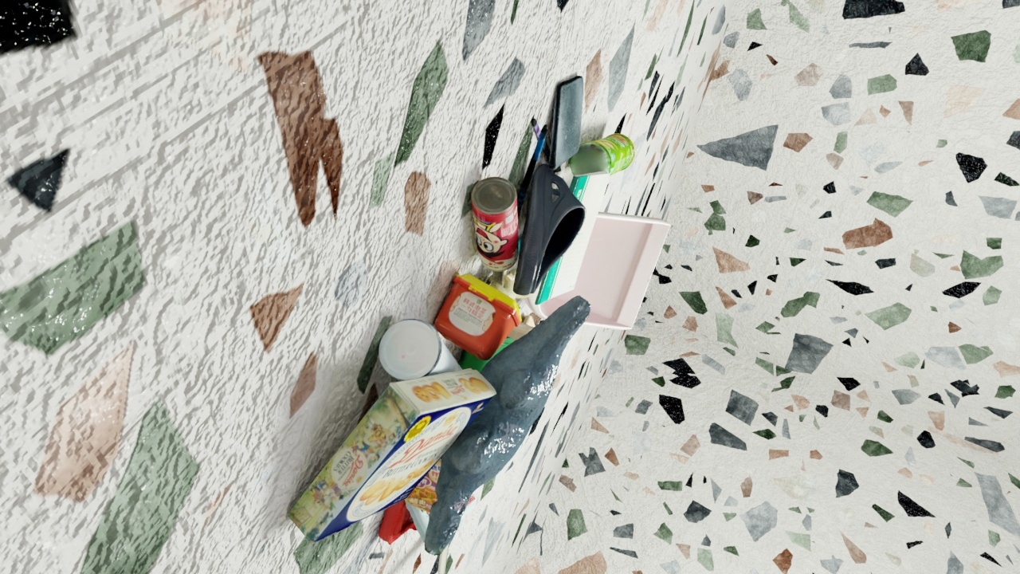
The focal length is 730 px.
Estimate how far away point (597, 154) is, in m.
1.259
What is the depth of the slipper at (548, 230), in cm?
100.8
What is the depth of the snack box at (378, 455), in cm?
76.7
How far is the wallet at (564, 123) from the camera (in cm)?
105.7
